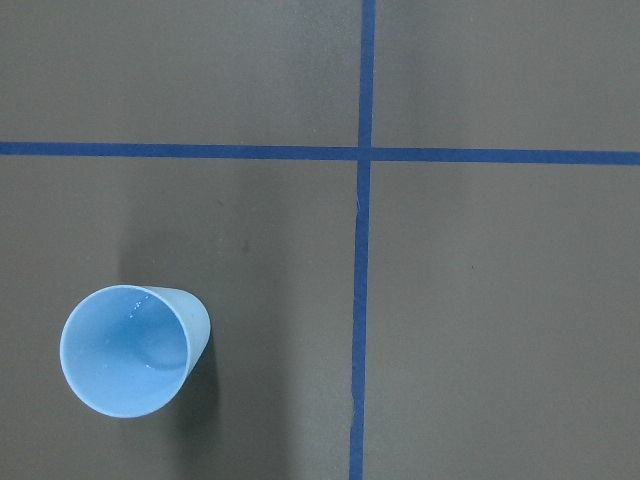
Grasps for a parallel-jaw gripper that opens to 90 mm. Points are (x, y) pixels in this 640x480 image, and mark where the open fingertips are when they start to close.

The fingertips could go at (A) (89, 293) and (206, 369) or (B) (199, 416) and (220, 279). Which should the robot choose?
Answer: A

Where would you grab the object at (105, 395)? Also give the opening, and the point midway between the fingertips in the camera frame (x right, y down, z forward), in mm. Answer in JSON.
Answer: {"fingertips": [[105, 282], [172, 405]], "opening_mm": 90, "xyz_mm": [-116, 68, 296]}

